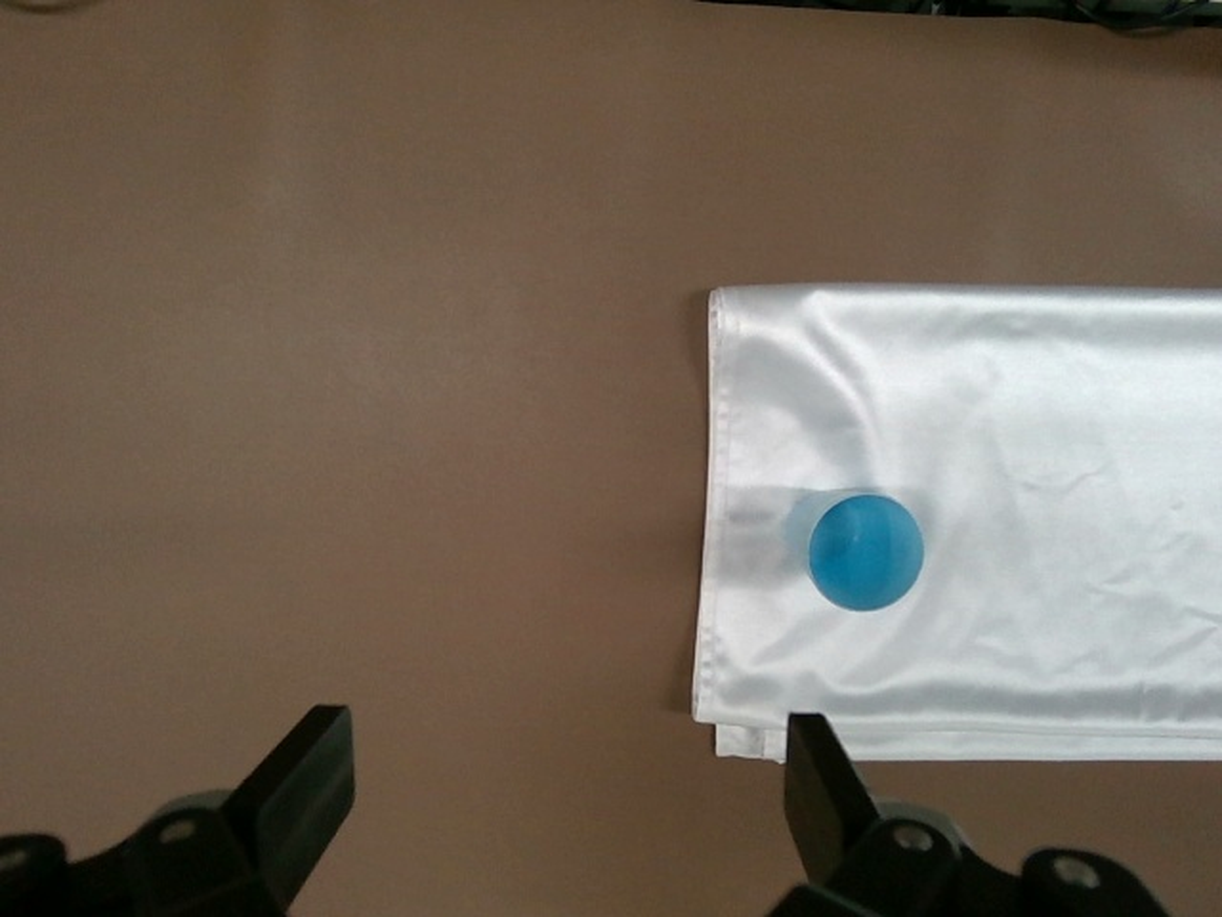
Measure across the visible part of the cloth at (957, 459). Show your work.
Actual size ≈ 34.8 cm
Edges: (957, 289), (957, 757)
Size in the image = 757 - 289 = 468 px
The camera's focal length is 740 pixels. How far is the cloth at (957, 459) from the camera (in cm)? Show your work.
Distance = focal length * actual size / size in the image = 740 * 34.8 / 468 = 55.0 cm
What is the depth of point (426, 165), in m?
0.518
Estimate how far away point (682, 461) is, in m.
0.540
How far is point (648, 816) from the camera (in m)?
0.565
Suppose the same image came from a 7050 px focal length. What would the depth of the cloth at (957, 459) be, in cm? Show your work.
Distance = focal length * actual size / size in the image = 7050 * 34.8 / 468 = 524.2 cm
